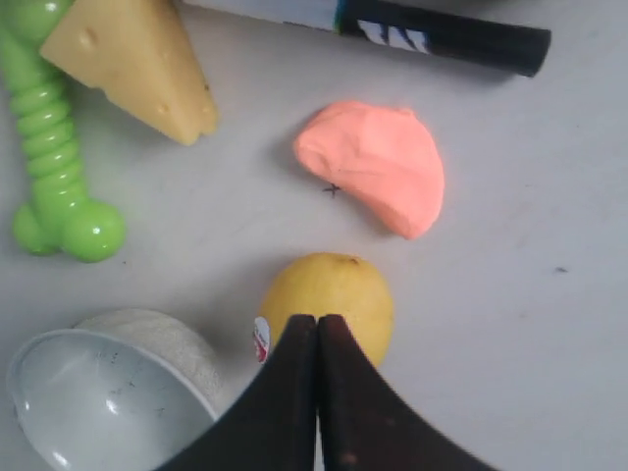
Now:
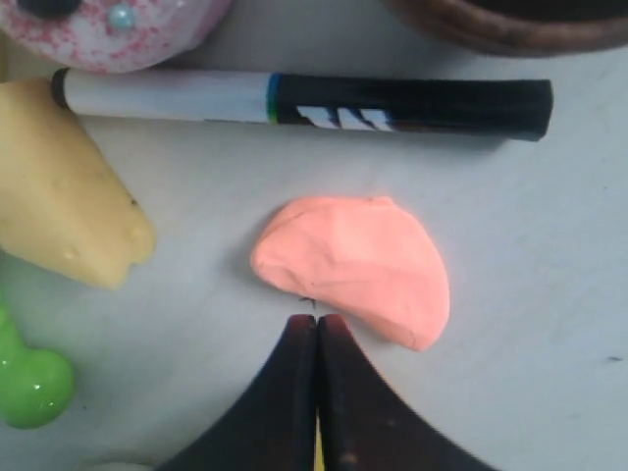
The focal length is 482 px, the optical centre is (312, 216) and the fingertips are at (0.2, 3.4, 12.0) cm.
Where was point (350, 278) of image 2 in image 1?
[369, 169]
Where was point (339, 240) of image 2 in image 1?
[366, 138]
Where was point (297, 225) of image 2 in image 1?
[336, 122]
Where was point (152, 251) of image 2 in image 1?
[216, 128]
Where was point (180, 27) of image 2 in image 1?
out of view
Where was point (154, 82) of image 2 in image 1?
out of view
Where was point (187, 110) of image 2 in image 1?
[271, 11]
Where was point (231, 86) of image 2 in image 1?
out of view
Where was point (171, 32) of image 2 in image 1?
out of view
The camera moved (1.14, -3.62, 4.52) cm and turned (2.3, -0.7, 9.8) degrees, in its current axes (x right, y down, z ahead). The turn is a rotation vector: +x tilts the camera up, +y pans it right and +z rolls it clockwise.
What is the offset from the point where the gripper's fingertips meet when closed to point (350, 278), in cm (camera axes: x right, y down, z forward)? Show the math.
In image 1: (369, 169)
Lens distortion: small
With the camera's turn undone = (369, 169) rotated by (-2.3, 0.7, -9.8) degrees = (368, 179)
Disparity in y = 179 - 278 = -99 px
Pixels from centre = 179 - 216 = -37 px
Depth = (focal length * move down - pixels from centre * move ahead) / disparity = (482 * (-3.62) - (-37) * 4.52) / (-99) = (-1744.84 - (-167.24)) / (-99) = -1577.6 / (-99) = 15.9 cm
Right of the camera = (x - centre x) * depth / focal length = (350 - 312) * 15.9 / 482 = 1.3 cm
Down from the camera = (y - centre y) * depth / focal length = (278 - 216) * 15.9 / 482 = 2.0 cm
Offset = (right, down, depth) - fingertips = (1.3, 2.0, 15.9) - (0.2, 3.4, 12.0) = (1.1, -1.4, 3.9) cm
Is that point where the fingertips would close? no
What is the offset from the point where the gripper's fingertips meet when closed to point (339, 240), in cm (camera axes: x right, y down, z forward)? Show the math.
In image 1: (366, 138)
Lens distortion: small
With the camera's turn undone = (366, 138) rotated by (-2.3, 0.7, -9.8) degrees = (359, 149)
Disparity in y = 149 - 240 = -91 px
Pixels from centre = 149 - 216 = -67 px
Depth = (focal length * move down - pixels from centre * move ahead) / disparity = (482 * (-3.62) - (-67) * 4.52) / (-91) = (-1744.84 - (-302.84)) / (-91) = -1442 / (-91) = 15.8 cm
Right of the camera = (x - centre x) * depth / focal length = (339 - 312) * 15.8 / 482 = 0.9 cm
Down from the camera = (y - centre y) * depth / focal length = (240 - 216) * 15.8 / 482 = 0.8 cm
Offset = (right, down, depth) - fingertips = (0.9, 0.8, 15.8) - (0.2, 3.4, 12.0) = (0.7, -2.6, 3.8) cm
Is that point where the fingertips would close? no
